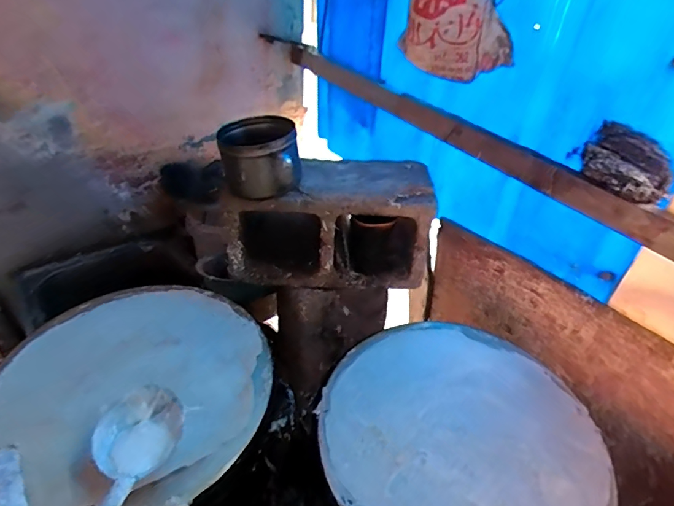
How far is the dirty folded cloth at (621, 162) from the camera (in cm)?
60.4
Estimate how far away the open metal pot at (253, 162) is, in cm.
75.2
